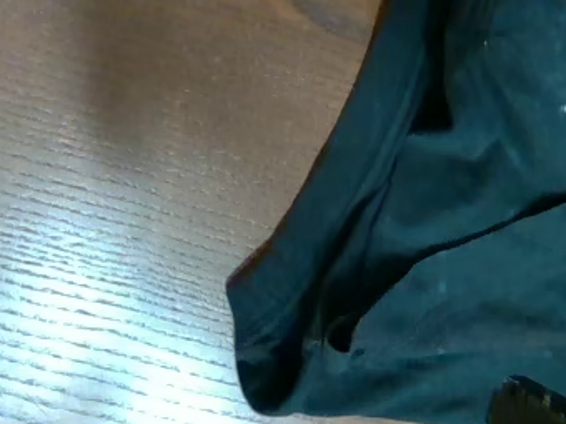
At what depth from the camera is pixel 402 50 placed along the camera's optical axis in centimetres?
20.8

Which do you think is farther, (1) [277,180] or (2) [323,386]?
(2) [323,386]

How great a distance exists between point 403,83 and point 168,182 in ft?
0.317

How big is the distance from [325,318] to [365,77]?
9.7cm

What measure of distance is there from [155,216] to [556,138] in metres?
0.164

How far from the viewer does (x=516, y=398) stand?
9.1 centimetres

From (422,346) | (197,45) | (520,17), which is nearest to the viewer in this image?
(197,45)

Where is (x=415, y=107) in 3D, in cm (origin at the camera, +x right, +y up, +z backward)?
(5.0, 4.0, -21.4)

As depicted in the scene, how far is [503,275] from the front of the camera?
238mm

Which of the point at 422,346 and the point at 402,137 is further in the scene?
the point at 422,346

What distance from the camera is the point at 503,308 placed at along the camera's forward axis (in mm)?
241

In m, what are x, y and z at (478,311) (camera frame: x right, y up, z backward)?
(0.083, -0.043, -0.239)

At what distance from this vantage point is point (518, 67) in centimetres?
21.7

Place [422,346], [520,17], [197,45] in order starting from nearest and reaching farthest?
[197,45] < [520,17] < [422,346]

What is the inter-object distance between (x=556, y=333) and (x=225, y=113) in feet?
0.577

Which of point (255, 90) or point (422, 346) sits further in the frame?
point (422, 346)

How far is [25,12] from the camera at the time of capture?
6.99 inches

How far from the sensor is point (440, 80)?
0.214 meters

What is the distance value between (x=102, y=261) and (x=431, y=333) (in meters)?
0.140

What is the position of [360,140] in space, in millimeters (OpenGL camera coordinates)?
(29, 28, -212)

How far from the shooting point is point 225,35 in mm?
193

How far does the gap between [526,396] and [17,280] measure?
175 millimetres

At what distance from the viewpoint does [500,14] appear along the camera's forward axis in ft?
0.692
